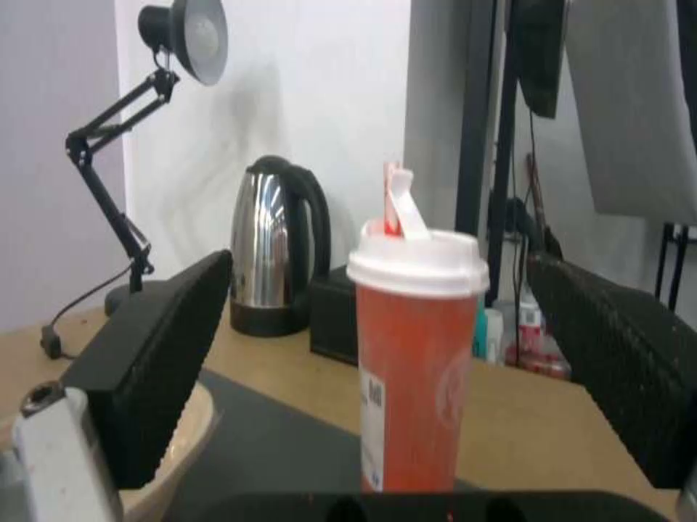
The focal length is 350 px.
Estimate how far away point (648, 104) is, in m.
1.164
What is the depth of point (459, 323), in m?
0.187
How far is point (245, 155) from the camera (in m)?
0.794
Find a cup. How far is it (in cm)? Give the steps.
Pixel: (414, 364)
Opposite edges: (358, 328), (473, 328)
Apparent size = 473 - 358 = 115 px
True size ≈ 6.5 cm
Depth = focal length · true size / apparent size = 350 · 6.5 / 115 = 19.8 cm
